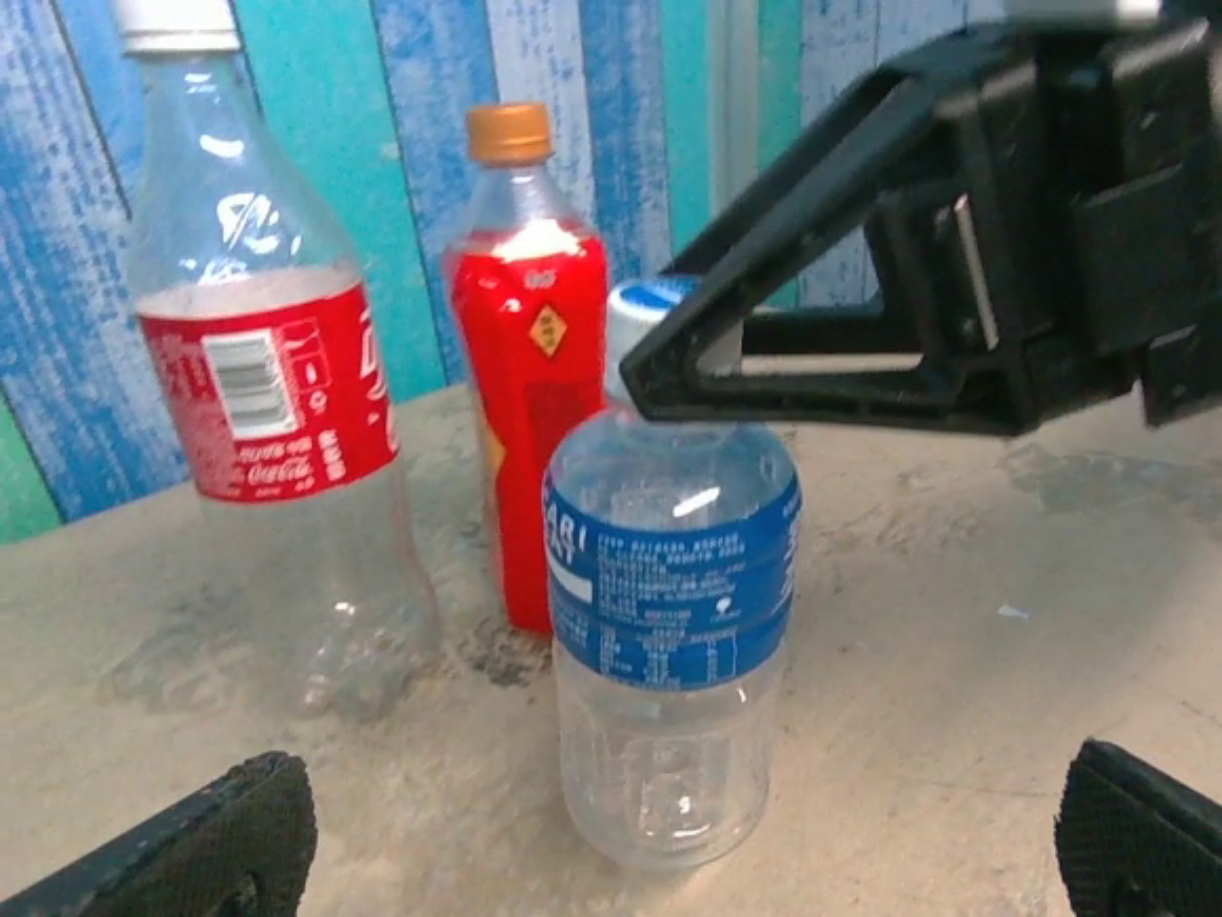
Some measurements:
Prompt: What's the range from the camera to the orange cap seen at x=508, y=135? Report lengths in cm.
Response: 28.8 cm

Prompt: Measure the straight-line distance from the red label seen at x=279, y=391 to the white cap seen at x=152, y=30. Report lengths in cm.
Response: 10.3 cm

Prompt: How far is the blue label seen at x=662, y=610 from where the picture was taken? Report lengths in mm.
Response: 188 mm

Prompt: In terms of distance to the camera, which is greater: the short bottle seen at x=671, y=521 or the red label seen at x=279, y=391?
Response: the red label

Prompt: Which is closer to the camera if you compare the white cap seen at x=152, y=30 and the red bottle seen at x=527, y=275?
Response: the white cap

